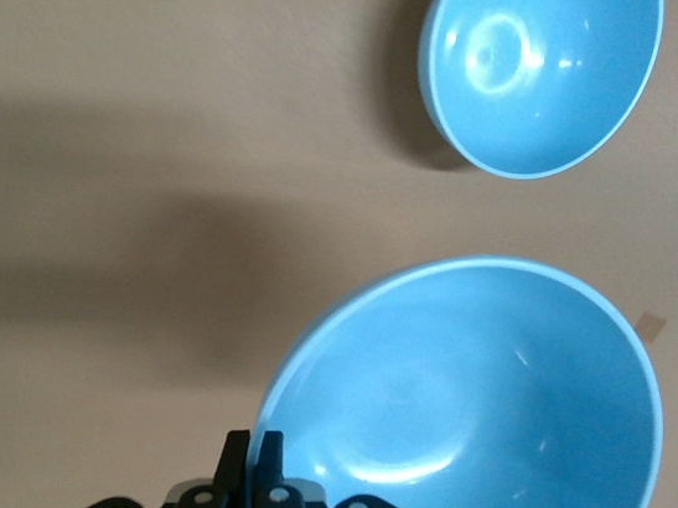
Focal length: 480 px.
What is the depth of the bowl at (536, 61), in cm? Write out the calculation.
Physical size ≈ 13.2 cm
Edges: (419, 76), (648, 76)
Size in the image = 648 − 419 = 229 px
Distance from the camera = focal length × physical size / size in the image = 480 × 13.2 / 229 = 27.7 cm
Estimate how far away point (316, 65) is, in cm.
28.4
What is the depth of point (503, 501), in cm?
18.6
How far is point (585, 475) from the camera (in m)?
0.172
